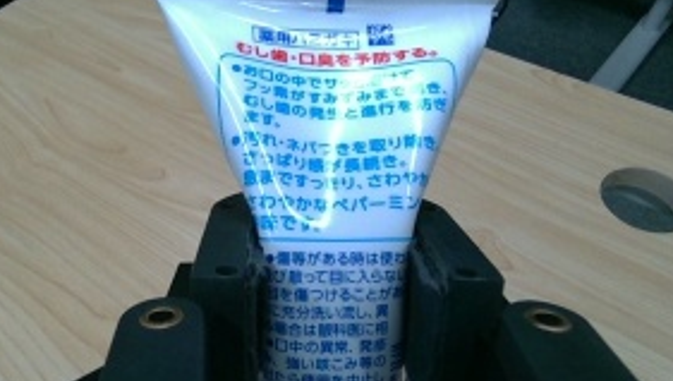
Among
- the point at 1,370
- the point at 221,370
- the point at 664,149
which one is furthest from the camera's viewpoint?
the point at 664,149

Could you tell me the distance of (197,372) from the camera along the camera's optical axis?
0.06m

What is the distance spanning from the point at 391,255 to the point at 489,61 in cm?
35.8

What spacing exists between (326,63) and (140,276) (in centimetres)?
24.1

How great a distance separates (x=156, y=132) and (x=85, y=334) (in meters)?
0.16

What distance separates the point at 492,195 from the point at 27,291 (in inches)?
11.16

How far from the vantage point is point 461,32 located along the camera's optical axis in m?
0.09

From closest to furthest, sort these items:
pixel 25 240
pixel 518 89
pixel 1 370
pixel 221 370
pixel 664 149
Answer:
pixel 221 370 < pixel 1 370 < pixel 25 240 < pixel 664 149 < pixel 518 89

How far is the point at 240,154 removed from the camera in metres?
0.09

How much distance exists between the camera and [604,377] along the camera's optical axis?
0.06 metres

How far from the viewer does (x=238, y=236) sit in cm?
8.5

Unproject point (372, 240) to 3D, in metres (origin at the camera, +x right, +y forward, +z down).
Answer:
(0.006, 0.088, 0.008)

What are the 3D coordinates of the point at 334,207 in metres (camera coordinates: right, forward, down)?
(-0.001, 0.088, 0.003)

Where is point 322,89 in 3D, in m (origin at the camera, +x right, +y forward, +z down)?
(-0.003, 0.088, -0.017)

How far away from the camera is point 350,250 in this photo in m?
0.09

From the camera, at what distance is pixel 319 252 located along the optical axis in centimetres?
8.7

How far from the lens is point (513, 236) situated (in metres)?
0.31

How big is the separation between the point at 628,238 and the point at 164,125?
305 mm

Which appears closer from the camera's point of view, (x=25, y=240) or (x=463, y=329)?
(x=463, y=329)

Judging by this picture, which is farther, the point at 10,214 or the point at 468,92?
the point at 468,92

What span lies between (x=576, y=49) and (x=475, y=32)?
1.53 m

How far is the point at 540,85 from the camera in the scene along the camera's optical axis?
0.40 metres
